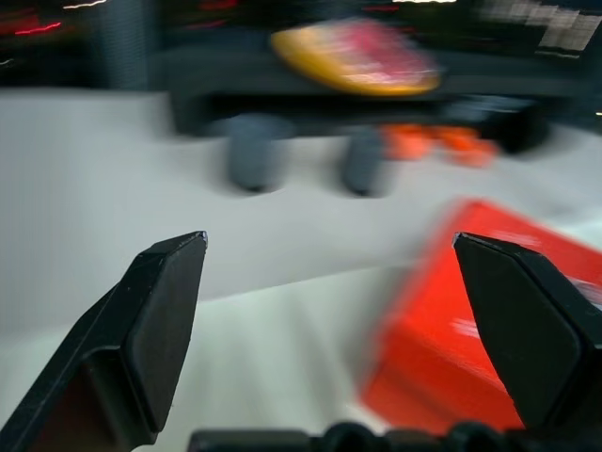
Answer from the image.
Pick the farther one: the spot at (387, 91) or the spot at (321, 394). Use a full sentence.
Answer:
Between the spot at (321, 394) and the spot at (387, 91), the one that lies farther from the camera is the spot at (387, 91).
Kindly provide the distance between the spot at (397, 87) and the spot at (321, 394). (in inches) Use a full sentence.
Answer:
Measured point to point, the spot at (397, 87) and the spot at (321, 394) are 13.6 inches apart.
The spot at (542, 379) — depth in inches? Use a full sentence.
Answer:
Seen from the camera, the spot at (542, 379) lies at a depth of 2.7 inches.
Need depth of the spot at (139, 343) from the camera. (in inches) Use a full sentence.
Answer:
The distance from the camera to the spot at (139, 343) is 2.4 inches.
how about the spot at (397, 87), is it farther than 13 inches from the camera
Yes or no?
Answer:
yes
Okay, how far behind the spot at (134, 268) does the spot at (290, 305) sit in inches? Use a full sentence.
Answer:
The offset in depth of the spot at (290, 305) relative to the spot at (134, 268) is 7.3 inches.
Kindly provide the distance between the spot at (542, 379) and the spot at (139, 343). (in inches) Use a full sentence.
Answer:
The distance from the spot at (542, 379) to the spot at (139, 343) is 2.9 inches.
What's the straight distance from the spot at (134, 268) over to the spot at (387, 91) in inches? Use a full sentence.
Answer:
As the crow flies, the spot at (134, 268) to the spot at (387, 91) is 16.0 inches.
